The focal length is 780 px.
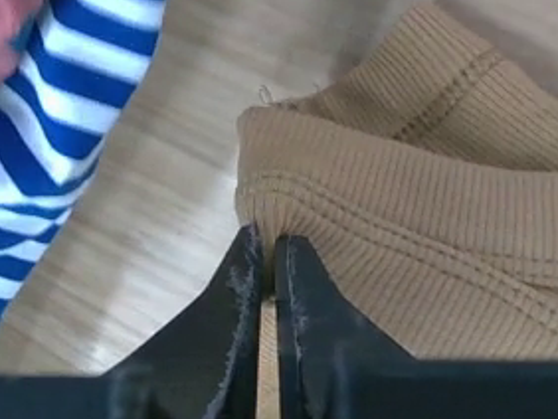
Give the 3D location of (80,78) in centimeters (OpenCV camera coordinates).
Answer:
(-3.1, -2.0, 11.9)

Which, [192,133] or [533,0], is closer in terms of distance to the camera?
[533,0]

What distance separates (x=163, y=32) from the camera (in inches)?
7.80

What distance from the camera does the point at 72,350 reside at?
0.790 ft

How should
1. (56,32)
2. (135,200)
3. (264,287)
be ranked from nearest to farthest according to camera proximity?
(56,32) → (264,287) → (135,200)

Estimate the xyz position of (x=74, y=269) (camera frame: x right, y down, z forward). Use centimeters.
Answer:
(-6.0, 1.8, 23.1)

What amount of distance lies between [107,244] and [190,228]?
0.090 ft

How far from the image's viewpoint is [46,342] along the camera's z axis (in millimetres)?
243

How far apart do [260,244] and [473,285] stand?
46 mm

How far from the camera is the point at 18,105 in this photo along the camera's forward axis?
0.418 feet

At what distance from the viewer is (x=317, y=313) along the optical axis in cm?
10.5

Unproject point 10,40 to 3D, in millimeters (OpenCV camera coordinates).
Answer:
(-39, -25, 112)

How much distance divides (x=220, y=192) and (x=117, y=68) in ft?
0.289

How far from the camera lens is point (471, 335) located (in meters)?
0.164

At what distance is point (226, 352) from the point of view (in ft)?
0.304

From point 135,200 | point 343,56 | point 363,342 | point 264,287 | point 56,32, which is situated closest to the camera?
point 363,342

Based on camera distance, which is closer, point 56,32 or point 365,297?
point 56,32

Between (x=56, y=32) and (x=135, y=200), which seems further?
(x=135, y=200)

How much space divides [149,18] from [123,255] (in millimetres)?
116

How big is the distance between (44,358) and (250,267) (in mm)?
140

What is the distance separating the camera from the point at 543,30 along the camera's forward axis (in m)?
0.169

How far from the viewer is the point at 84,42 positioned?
0.117 m

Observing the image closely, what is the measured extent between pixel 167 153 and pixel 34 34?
0.091 m
